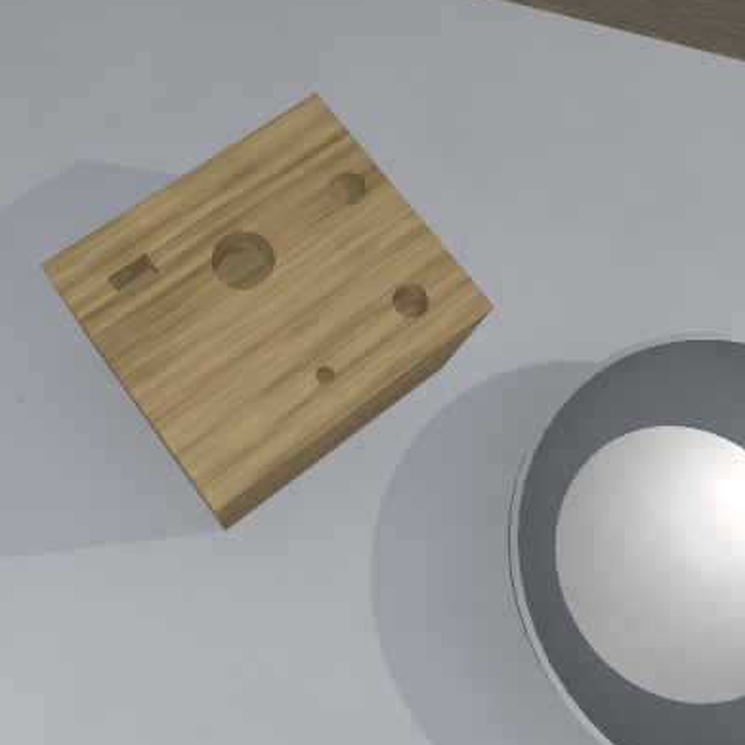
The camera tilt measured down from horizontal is 74°.
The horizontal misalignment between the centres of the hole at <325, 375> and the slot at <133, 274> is 6.4 centimeters.
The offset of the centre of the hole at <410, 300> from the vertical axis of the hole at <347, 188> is 4.1 centimeters.
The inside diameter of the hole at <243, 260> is 1.9 centimeters.
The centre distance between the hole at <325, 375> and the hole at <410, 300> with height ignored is 3.5 centimeters.
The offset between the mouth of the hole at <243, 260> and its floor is 1.7 centimeters.
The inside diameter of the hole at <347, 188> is 1.2 centimeters.
